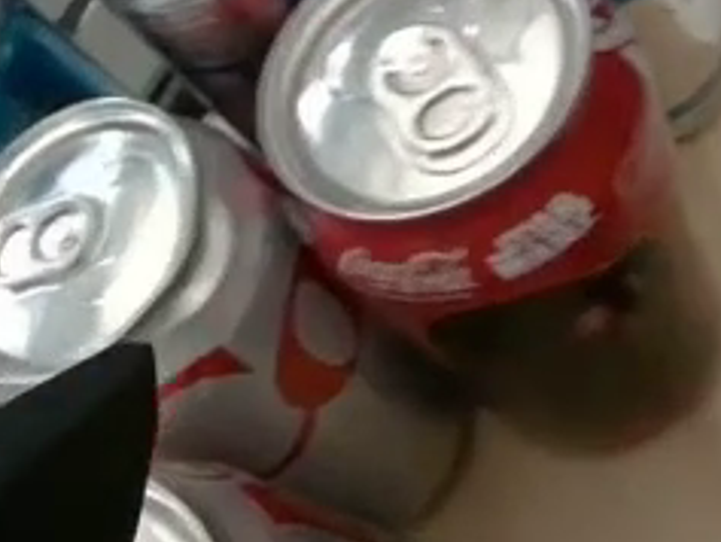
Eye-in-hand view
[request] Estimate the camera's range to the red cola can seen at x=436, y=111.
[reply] 142 mm.
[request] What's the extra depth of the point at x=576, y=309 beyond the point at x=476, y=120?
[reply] 23 mm.
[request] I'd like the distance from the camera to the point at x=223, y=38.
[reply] 174 mm.
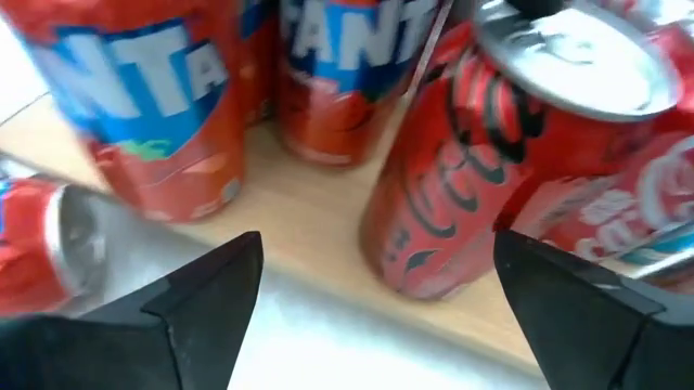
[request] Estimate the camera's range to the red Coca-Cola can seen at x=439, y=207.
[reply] 122 mm.
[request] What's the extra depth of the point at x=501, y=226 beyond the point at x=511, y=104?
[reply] 26 mm.
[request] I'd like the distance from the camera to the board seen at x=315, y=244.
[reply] 187 mm.
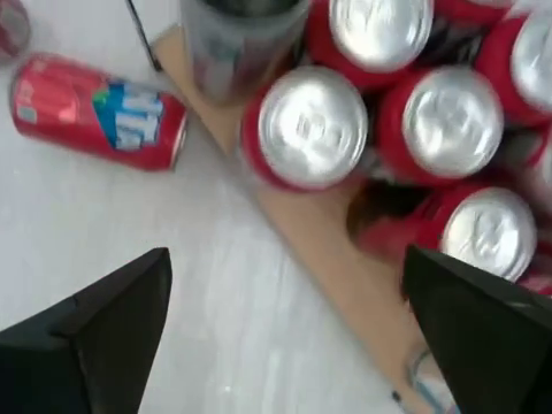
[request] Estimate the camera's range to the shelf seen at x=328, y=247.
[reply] 321 mm.
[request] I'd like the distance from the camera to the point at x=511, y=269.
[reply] 211 mm.
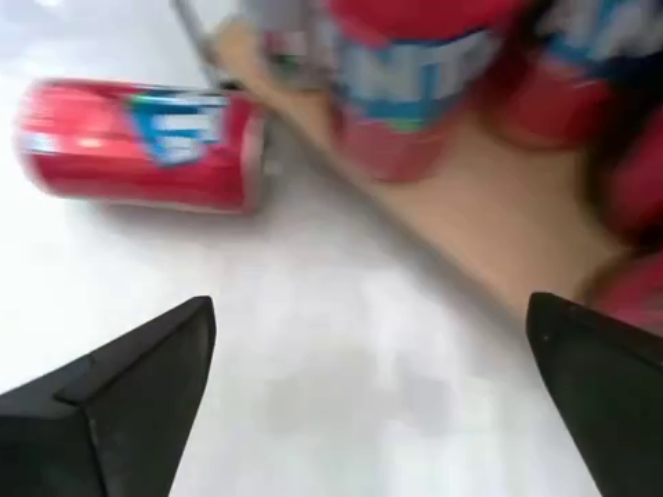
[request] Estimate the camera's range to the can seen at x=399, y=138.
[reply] 178 mm.
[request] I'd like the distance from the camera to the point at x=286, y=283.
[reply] 263 mm.
